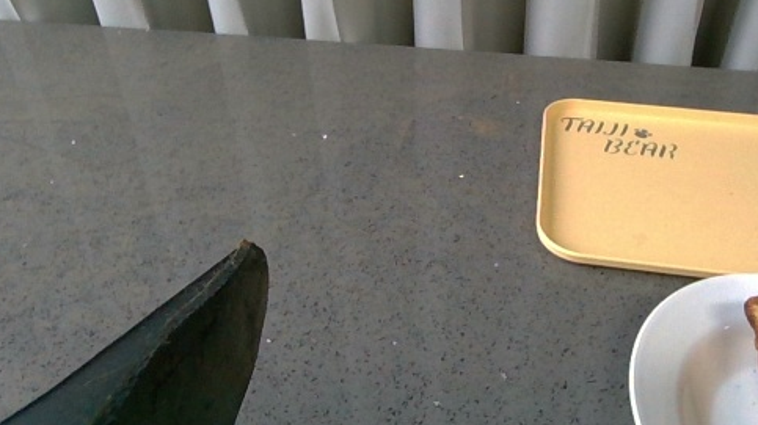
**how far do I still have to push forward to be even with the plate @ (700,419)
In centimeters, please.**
About 13.6 centimeters, forward only.

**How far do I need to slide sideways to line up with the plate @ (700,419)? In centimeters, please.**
From here, 12.3 centimeters right.

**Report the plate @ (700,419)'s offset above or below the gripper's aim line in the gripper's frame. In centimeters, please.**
Go 23.3 centimeters down.

